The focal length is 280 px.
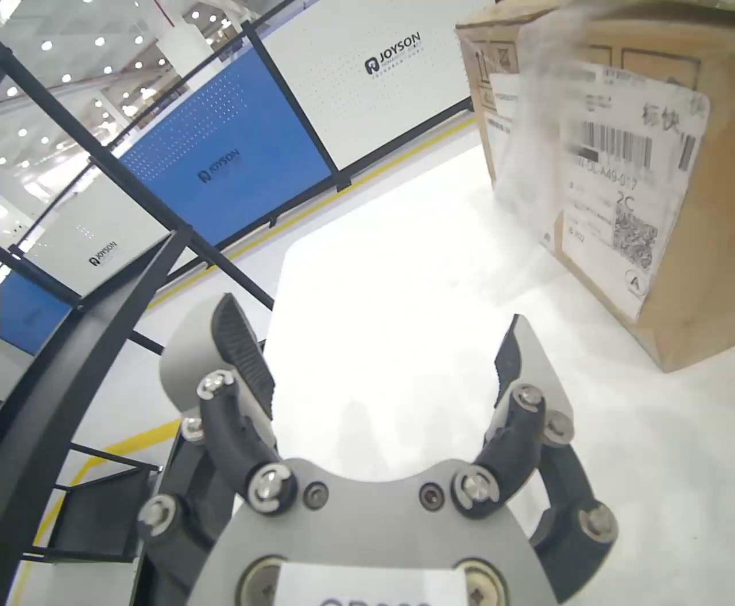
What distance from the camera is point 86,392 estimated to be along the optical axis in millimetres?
273

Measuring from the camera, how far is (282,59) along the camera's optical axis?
1.721m

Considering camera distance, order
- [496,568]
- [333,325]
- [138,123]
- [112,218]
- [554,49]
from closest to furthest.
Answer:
[496,568] → [554,49] → [333,325] → [138,123] → [112,218]

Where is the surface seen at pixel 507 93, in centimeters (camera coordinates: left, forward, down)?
(-9.5, 18.7, -14.9)

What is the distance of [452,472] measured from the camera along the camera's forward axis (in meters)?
0.062

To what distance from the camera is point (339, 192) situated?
2313mm

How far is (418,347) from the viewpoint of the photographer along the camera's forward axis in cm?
23.5

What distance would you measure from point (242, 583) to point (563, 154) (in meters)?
0.229

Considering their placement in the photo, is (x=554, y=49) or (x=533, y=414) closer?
(x=533, y=414)

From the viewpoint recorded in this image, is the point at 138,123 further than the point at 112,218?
No

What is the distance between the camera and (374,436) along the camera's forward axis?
0.667 ft

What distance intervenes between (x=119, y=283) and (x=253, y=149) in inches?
77.05

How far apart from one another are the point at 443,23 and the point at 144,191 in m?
2.290

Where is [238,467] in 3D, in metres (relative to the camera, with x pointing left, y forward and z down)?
(0.032, 0.064, 0.039)

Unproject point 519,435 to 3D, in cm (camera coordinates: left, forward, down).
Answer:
(-3.9, 7.1, 3.5)

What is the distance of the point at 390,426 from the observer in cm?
20.3

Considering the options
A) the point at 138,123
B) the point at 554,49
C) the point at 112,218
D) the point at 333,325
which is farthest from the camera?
the point at 112,218

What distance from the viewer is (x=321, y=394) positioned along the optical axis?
0.821 feet

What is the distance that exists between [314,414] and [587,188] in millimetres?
256

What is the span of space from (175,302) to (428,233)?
280.7 centimetres

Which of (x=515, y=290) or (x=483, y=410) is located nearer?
(x=483, y=410)

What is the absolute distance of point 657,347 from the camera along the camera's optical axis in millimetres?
144

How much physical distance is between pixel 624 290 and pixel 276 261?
6.877 ft
